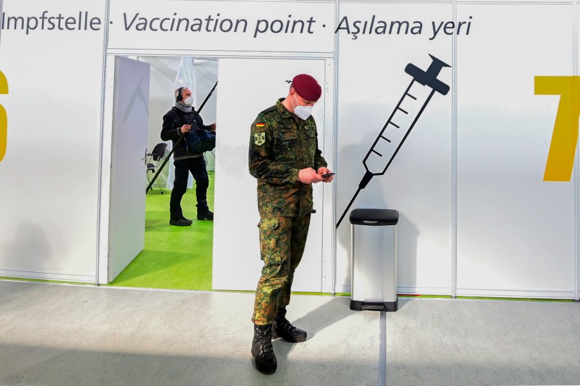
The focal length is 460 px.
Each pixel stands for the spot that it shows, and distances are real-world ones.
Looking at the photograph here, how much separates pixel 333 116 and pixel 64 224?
2.36m

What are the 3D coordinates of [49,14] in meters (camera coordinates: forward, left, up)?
(3.76, 1.96, 1.45)

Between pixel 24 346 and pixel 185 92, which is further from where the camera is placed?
pixel 185 92

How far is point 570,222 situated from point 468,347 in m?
1.61

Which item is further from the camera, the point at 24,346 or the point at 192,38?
the point at 192,38

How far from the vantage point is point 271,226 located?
96.5 inches

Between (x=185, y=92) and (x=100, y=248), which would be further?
(x=185, y=92)

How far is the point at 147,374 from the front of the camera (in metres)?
2.34

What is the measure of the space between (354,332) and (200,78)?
8778mm

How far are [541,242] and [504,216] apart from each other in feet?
1.15

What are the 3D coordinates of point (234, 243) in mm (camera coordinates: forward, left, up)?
(3689, 439, -403)

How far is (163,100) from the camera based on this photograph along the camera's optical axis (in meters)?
8.95

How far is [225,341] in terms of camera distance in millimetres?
2773

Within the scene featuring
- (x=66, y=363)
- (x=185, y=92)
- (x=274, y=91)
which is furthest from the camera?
(x=185, y=92)

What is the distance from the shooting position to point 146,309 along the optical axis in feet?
10.8

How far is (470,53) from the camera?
362 centimetres

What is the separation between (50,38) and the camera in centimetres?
377

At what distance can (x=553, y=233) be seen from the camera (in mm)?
3643

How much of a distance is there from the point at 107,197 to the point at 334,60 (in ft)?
6.97

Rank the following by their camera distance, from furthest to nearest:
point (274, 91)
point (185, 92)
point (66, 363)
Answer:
point (185, 92) > point (274, 91) > point (66, 363)

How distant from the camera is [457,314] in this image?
328cm

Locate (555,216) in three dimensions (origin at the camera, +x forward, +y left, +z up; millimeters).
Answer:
(3643, -2087, -185)

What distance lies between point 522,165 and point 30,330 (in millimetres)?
3674
